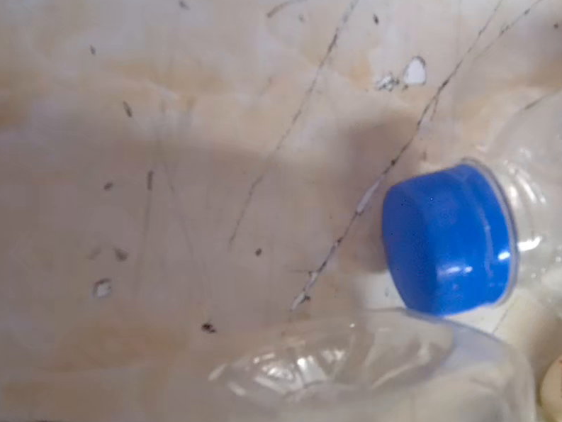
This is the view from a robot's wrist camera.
Along the viewing direction, how far away is the surface at (453, 199)?
(A) 49 mm (B) 95 mm
Answer: (B) 95 mm
Is it the case that the surface at (543, 62) lies farther from the camera than the surface at (9, 243)?
(A) Yes (B) No
Answer: (A) Yes
please estimate depth for the surface at (137, 342)
(A) 49 mm (B) 104 mm (C) 23 mm
Answer: (B) 104 mm
i need the depth for the surface at (423, 0)
(A) 258 mm (B) 125 mm
Answer: (B) 125 mm
So is the surface at (379, 87) further from the camera than 300 mm, would you say?
(A) No (B) Yes
Answer: (A) No
